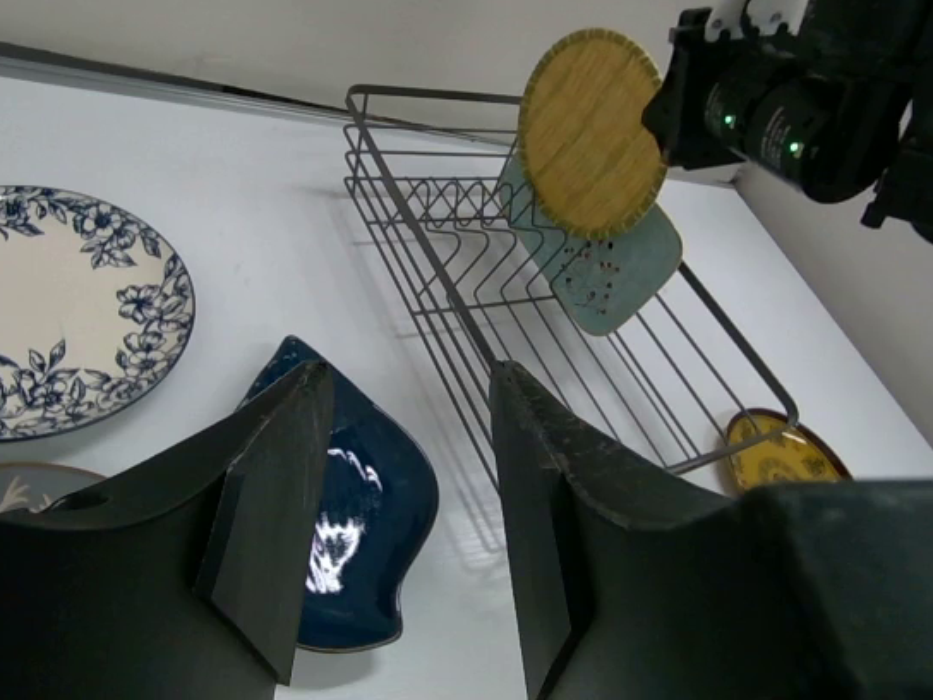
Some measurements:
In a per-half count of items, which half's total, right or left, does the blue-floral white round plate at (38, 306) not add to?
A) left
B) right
B)
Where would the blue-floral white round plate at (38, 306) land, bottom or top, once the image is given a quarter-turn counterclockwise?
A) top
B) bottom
B)
